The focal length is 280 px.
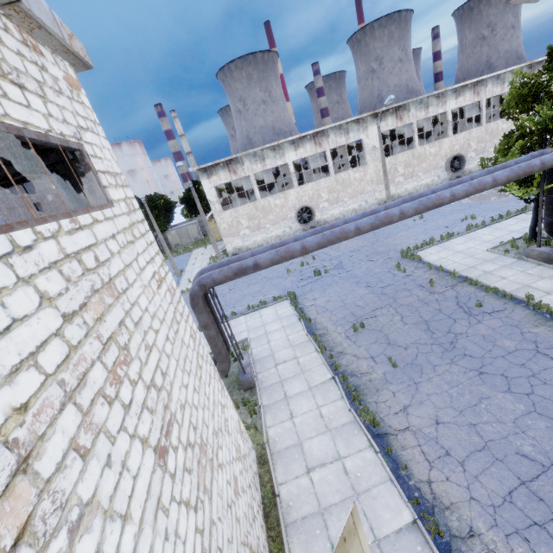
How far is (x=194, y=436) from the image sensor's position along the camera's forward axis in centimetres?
480

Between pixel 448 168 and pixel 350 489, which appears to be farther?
pixel 448 168

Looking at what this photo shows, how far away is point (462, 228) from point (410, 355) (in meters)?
14.5

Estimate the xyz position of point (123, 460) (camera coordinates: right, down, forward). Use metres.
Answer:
(-1.57, 1.89, 2.83)

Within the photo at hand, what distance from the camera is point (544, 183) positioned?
44.3ft

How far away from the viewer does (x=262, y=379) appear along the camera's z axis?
1217 centimetres

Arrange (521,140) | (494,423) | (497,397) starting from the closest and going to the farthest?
1. (494,423)
2. (497,397)
3. (521,140)

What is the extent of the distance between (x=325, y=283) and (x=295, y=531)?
538 inches

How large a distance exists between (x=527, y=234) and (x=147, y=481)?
21069 mm

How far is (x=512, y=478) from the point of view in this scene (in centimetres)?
660

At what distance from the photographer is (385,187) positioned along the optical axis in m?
25.8

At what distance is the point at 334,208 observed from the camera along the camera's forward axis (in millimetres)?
30203

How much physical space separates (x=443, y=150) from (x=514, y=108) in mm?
19121

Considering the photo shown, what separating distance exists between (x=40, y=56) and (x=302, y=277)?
18.0 m

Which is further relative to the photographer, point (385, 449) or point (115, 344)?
point (385, 449)

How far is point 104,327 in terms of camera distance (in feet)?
10.9

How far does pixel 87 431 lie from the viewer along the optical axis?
2512 millimetres

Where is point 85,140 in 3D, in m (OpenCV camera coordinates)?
(-3.21, -2.28, 4.64)

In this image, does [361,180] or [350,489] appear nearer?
[350,489]

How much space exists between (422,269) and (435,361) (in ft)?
26.3

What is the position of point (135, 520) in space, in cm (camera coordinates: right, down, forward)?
(-138, 239, 271)

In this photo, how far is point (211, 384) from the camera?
22.6ft

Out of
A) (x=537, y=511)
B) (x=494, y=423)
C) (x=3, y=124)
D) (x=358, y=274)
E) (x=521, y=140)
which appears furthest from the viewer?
(x=358, y=274)
